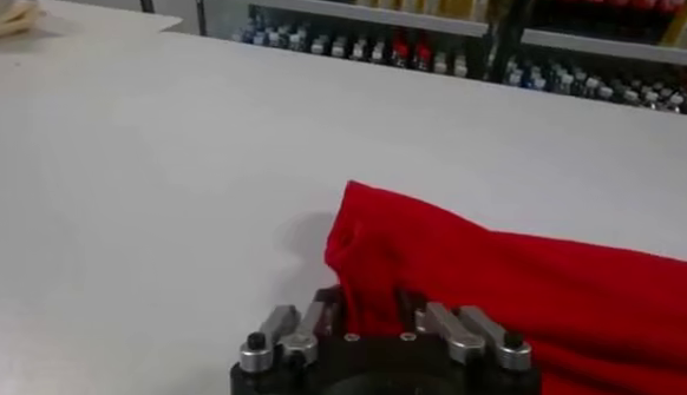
The distance from the camera to pixel (51, 295) comes out to 22.7 cm.
Comparing pixel (222, 337) and pixel (324, 274), the smaller distance from the camera belongs to pixel (222, 337).
The segment joining pixel (210, 183) and pixel (51, 295) has a length of 12.5 cm.
Measured in 3D, the distance from pixel (669, 367) to pixel (324, 274) is 22.9 cm.
